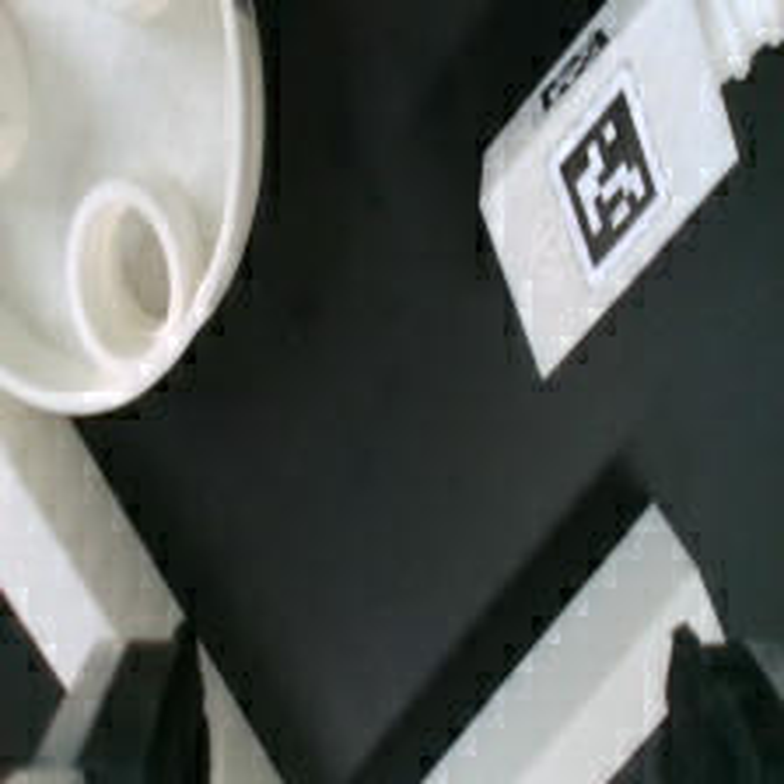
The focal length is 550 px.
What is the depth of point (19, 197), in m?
0.172
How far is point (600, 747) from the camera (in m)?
0.189
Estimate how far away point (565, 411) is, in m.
0.200
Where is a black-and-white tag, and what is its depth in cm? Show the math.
Location: (607, 176)
Endpoints: (557, 194), (656, 161)
Apparent span = sqrt((656 - 557)**2 + (194 - 161)**2) = 104 px
Real span ~ 2.7 cm
Distance = focal length * real span / apparent span = 550 * 2.7 / 104 = 14.3 cm
